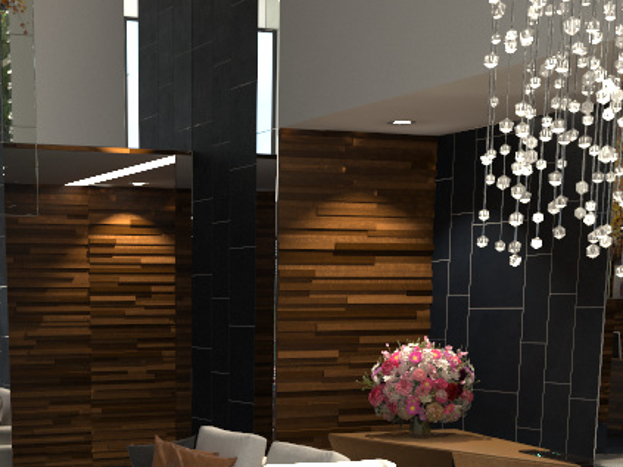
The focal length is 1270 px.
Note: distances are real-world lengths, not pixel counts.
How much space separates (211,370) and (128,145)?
5.92ft

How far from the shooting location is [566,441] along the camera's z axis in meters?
8.43

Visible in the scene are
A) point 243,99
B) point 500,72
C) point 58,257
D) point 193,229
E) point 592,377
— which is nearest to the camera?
point 500,72

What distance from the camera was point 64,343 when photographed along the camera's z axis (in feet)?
42.0

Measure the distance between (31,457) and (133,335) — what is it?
1645 millimetres

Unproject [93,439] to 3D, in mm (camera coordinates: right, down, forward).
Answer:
(-2201, 2024, 12885)

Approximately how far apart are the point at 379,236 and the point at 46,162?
3.08 meters

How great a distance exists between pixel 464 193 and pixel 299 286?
1.32m

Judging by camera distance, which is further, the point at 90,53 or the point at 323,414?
the point at 90,53

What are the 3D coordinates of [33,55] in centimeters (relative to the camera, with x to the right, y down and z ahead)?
(-183, -115, 881)

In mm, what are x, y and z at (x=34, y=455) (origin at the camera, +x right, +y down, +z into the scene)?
(-2758, 2141, 12563)

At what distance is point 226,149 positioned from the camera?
9875 mm

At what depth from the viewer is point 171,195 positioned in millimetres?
13481

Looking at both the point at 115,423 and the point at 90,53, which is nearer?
the point at 90,53

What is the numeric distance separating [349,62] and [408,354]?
1.85 meters

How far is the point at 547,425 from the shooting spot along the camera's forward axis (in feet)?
28.2

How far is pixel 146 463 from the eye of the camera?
7947 millimetres

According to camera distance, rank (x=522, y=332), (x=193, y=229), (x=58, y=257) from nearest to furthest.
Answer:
1. (x=522, y=332)
2. (x=193, y=229)
3. (x=58, y=257)

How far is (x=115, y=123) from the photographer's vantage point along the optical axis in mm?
10069

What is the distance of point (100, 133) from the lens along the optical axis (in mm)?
10004

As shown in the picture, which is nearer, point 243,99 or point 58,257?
point 243,99

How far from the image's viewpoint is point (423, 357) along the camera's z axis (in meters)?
8.60

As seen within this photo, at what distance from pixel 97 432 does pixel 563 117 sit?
20.3 ft
